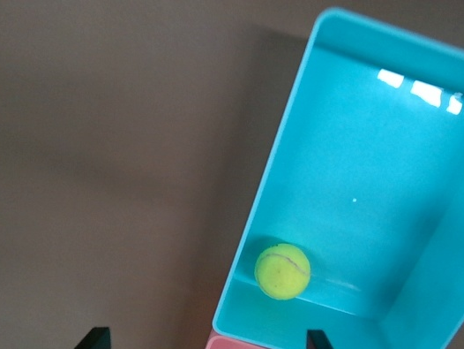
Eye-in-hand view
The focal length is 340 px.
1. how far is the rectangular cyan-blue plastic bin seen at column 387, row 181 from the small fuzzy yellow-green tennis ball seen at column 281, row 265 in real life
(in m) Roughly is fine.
0.15 m
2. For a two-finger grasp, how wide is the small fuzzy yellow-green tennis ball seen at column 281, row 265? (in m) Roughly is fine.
0.06 m
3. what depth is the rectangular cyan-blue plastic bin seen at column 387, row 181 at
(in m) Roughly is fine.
0.38 m
